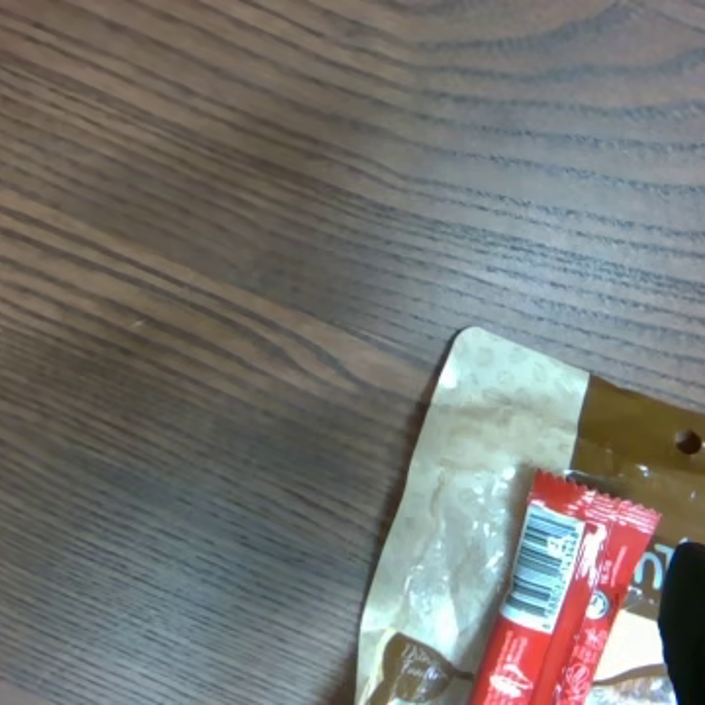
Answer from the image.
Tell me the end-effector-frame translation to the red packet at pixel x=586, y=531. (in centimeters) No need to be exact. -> right by 7 / down by 5 / forward by 6
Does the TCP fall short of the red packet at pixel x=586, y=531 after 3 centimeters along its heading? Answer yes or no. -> yes
